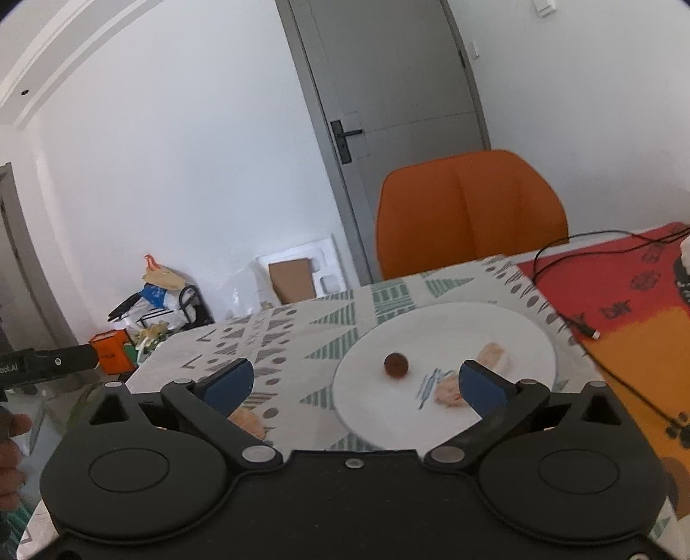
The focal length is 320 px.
[request] The small dark brown fruit at 396,365 is how far from the white plate at 525,340, in millimeters? Roughly is fine. Return JSON.
[reply] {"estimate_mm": 133}
[request] Of the white plate at 525,340 and the spot at 522,154, which is a longer way from the camera? Return JSON.
[reply] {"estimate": "spot at 522,154"}
[request] I'd like the distance from the camera to the small dark brown fruit at 396,365. In millimeters, please. Roughly is fine. Return JSON.
[reply] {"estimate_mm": 318}
[request] How much distance separates the camera from the spot at 293,424, in millimeters? Roughly is fine. Return JSON.
[reply] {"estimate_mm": 306}
[request] How much greater is the camera distance to the spot at 243,194 than to the spot at 568,128, in millimeters? Roughly is fine. Return JSON.
[reply] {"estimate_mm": 873}
[request] Checking: how far is the spot at 236,275 from my camera right now, in millimeters? Roughly is fine. Return JSON.
[reply] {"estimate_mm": 1713}
[request] Need the farther of the spot at 370,322 and the spot at 86,186 from the camera. Return JSON.
[reply] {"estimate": "spot at 86,186"}
[request] How far does the spot at 86,186 sit from the spot at 568,128, in millimeters? Roughly is fine. Return JSON.
[reply] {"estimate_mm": 2740}
